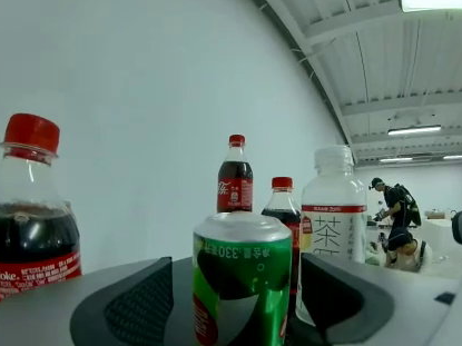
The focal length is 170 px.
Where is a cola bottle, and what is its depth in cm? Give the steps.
Location: (234, 195)
Edges: (218, 173), (252, 173)
Size in pixels = 252 - 218 = 34 px
Actual size ≈ 5.6 cm
Distance = focal length × actual size / size in pixels = 170 × 5.6 / 34 = 28.0 cm
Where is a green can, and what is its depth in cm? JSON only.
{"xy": [242, 250], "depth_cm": 9.1}
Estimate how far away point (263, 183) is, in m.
0.973
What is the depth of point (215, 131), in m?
0.707
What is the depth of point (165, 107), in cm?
53.1
